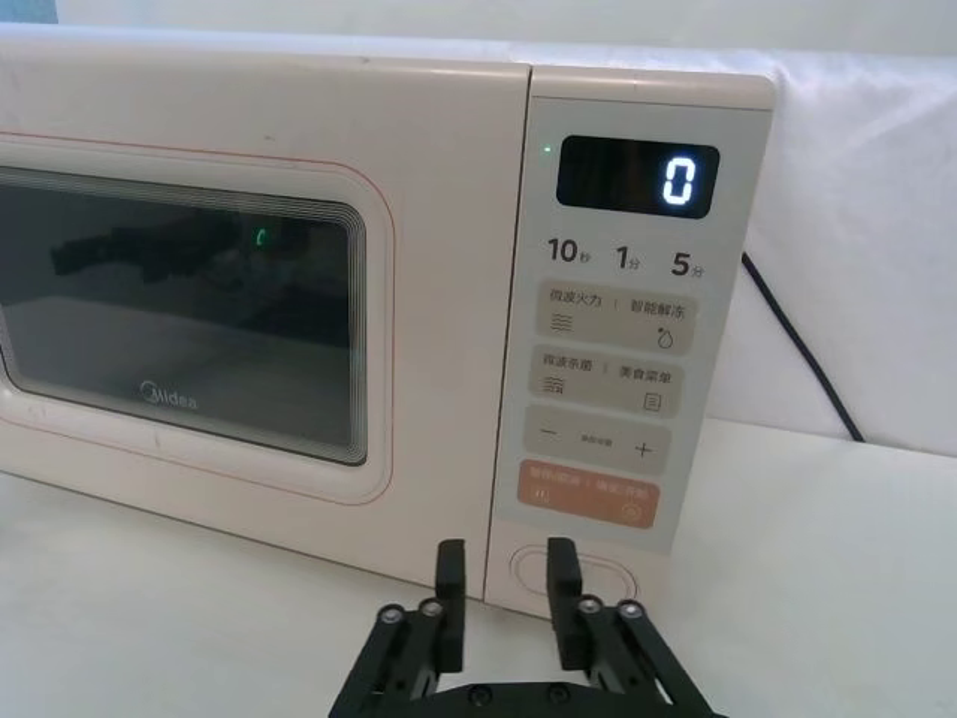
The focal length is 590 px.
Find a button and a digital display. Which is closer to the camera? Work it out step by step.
Button: pixel (633, 448), depth: about 24.3 cm
Digital display: pixel (619, 175), depth: about 20.7 cm
Comparison: 20.7 < 24.3
Closer: digital display
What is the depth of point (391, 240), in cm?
24.0
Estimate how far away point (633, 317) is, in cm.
22.4
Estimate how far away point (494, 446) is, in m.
0.260
